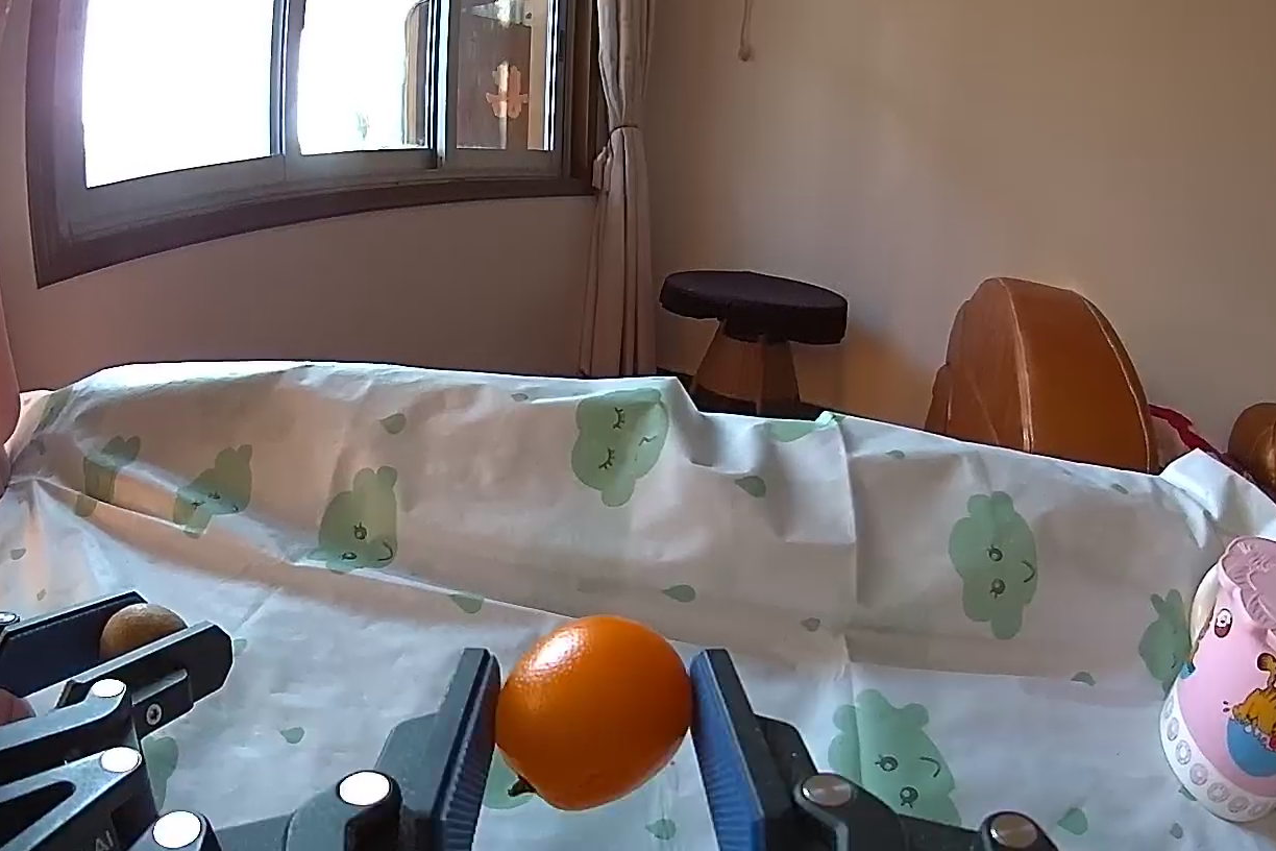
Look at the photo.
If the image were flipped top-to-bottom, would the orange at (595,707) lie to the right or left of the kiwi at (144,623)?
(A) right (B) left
(A) right
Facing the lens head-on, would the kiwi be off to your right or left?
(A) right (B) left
(A) right
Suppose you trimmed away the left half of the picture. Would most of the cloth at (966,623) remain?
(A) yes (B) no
(A) yes
